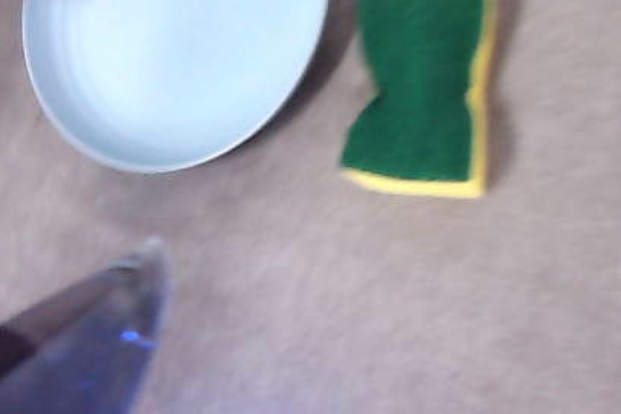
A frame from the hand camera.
Where is the plate at [169, 43] relative to the sponge at [417, 140] in the image, left or right?
A. left
B. right

A.

Which is it in the photo: is the plate at [169, 43] up or down from the sponge at [417, 140]?
A. up
B. down

A.

Would 20 cm of travel straight ahead put the fingertips further forward than the plate at [169, 43]?
A. Yes
B. No

B.

